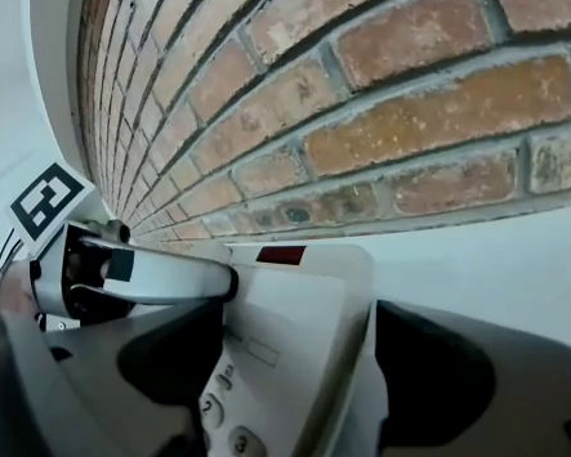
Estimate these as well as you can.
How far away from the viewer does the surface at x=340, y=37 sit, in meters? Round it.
~0.09 meters
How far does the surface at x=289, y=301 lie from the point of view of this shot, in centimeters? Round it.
~9 centimeters
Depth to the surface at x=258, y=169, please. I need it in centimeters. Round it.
~22 centimeters
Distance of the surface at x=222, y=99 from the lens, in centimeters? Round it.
~18 centimeters
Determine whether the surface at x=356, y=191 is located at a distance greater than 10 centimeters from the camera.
Yep
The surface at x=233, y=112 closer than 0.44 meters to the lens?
Yep
